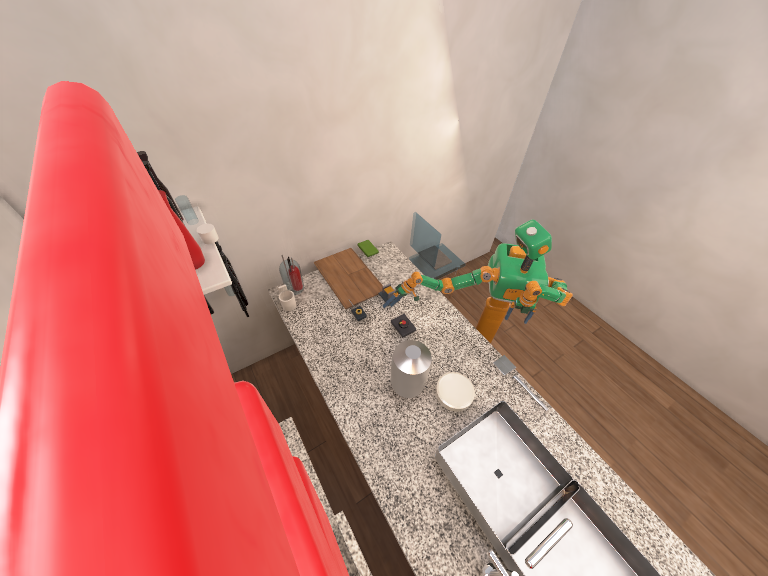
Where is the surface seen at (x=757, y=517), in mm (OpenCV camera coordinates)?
(2420, 1487, 2075)

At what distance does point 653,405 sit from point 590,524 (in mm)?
1829

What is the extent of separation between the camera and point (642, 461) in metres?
2.277

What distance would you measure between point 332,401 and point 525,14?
2.492 metres

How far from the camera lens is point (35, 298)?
7.8 cm

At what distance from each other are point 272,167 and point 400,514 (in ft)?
5.694

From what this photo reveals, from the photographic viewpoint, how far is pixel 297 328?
1872 millimetres

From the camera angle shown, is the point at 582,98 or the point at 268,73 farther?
the point at 582,98

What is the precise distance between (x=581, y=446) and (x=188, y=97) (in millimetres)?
2301

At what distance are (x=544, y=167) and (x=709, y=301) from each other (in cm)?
164.9

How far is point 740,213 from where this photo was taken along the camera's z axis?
79.47 inches

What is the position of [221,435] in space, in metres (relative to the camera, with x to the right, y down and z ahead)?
(-0.055, 0.050, 0.109)

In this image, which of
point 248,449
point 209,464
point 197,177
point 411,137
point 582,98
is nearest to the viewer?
point 209,464

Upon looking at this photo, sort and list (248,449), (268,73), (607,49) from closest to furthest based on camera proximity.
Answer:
(248,449) < (268,73) < (607,49)

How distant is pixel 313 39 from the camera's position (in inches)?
56.07

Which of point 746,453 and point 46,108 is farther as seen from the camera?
point 746,453

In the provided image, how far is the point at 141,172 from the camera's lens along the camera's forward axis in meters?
0.197

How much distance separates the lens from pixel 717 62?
73.18 inches

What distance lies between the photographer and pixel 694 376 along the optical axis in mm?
2609

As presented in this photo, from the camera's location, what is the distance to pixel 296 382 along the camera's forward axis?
2.597 metres

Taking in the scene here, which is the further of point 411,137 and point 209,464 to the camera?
point 411,137

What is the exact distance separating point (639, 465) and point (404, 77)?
2.989 meters

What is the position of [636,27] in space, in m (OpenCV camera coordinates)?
(1.652, -1.704, 2.095)
